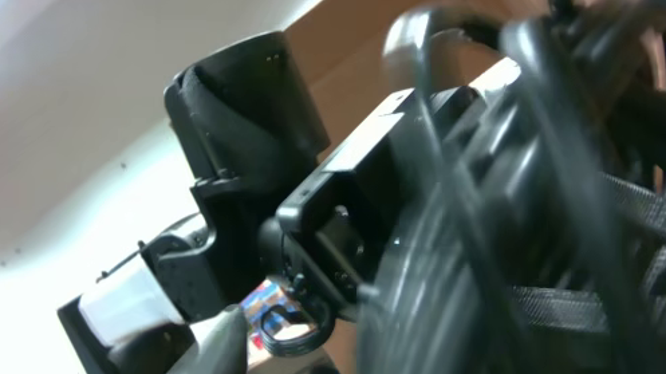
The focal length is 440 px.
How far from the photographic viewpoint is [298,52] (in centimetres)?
98.5

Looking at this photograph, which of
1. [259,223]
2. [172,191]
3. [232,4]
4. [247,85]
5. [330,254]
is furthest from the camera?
[172,191]

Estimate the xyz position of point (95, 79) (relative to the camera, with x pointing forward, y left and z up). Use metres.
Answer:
(2.437, 1.393, 0.629)

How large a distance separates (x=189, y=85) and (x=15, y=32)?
303.2 cm

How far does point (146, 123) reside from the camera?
8.056ft

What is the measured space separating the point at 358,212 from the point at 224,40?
2451 mm

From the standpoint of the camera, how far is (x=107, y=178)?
251.6cm

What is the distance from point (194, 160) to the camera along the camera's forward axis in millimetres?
203

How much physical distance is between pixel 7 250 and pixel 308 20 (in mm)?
2704

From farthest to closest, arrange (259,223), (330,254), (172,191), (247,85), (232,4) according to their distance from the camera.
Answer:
1. (172,191)
2. (232,4)
3. (259,223)
4. (247,85)
5. (330,254)

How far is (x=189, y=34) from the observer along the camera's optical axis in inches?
93.34

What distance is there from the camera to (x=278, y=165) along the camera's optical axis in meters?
0.19

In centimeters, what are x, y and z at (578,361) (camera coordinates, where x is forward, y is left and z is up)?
(8.8, -4.7, -3.4)

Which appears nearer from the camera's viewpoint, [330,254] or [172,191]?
[330,254]

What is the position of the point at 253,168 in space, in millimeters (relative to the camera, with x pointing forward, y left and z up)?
(192, 35, 8)

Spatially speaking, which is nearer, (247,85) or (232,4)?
(247,85)

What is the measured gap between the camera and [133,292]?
284 millimetres

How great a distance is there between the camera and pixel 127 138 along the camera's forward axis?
2.47 m

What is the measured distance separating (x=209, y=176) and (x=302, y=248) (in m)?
0.09

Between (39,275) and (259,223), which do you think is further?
(39,275)

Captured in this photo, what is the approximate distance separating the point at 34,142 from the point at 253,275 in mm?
2921

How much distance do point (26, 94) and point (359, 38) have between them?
244.3cm

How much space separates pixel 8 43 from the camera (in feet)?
8.01
